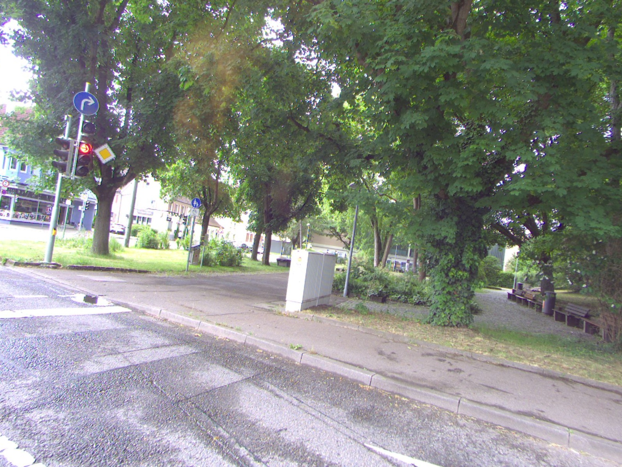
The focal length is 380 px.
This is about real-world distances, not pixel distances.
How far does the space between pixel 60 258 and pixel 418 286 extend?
14.7m

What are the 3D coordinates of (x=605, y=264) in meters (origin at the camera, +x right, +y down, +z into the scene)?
(5.19, 0.51, 6.55)

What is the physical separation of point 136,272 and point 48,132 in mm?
6444

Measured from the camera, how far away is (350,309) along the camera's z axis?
32.7 feet

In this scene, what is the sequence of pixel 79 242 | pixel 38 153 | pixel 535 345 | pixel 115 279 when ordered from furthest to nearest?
pixel 79 242 > pixel 38 153 > pixel 115 279 > pixel 535 345

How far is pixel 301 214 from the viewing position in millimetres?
28236

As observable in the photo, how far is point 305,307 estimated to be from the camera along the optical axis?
8.54 metres

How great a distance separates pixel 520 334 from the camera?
9.48 metres

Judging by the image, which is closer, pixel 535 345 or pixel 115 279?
pixel 535 345

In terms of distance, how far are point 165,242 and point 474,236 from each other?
95.3 ft

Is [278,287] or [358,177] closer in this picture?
[358,177]

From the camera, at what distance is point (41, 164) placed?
14.7 m

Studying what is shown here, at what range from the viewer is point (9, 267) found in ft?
32.7

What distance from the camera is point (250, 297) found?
10.5 meters

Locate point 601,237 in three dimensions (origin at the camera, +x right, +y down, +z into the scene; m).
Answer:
(4.46, 0.07, 5.71)

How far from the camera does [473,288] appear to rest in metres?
8.16

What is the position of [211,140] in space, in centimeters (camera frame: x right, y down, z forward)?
(-326, -292, 1285)

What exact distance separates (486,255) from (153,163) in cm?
1217

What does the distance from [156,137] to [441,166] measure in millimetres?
11252

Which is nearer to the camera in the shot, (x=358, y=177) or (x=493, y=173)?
(x=493, y=173)

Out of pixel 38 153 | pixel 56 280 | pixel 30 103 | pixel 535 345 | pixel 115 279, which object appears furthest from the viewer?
pixel 30 103

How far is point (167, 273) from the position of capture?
46.9 ft

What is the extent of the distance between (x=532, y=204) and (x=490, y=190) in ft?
2.93
